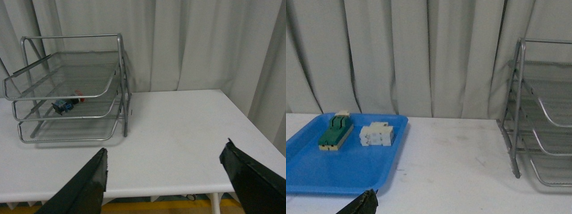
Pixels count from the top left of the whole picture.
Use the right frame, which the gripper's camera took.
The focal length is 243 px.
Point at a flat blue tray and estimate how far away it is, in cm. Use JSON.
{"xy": [310, 169], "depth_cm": 53.1}
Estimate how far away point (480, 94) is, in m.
0.700
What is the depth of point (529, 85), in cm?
47.9
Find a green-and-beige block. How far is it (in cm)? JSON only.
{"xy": [334, 133], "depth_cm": 60.9}
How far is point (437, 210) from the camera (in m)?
0.439
